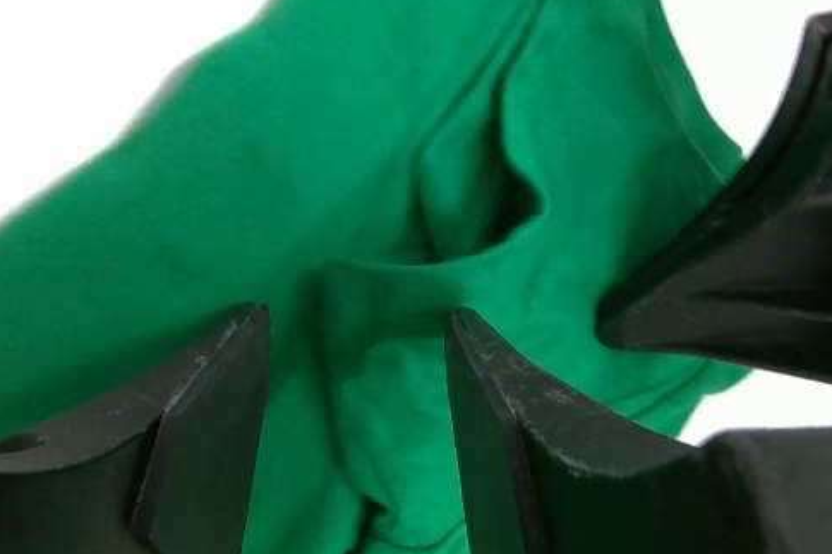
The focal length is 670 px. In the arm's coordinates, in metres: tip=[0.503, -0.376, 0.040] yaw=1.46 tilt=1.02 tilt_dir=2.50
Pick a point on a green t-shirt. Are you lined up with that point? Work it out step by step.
Green t-shirt: at (397, 331)
Where the gripper would land if it went straight down: (334, 305)
Error right in the image ≈ 0.016 m
Error up in the image ≈ -0.007 m
Image right, in the arm's axes = (cos(yaw), sin(yaw)) = (cos(1.46), sin(1.46)) = (0.111, 0.994)
Image up, in the arm's axes = (-sin(yaw), cos(yaw)) = (-0.994, 0.111)
Move = error right × image right + error up × image up = 0.016 × (0.111, 0.994) + (-0.007) × (-0.994, 0.111) = (0.009, 0.015) m
Target = tip + move = (0.503, -0.376) + (0.009, 0.015) = (0.512, -0.361) m
Distance to move = √(0.009² + 0.015²) = 0.017 m
Lined up (within 0.02 m)? 0.017 < 0.02, so yes
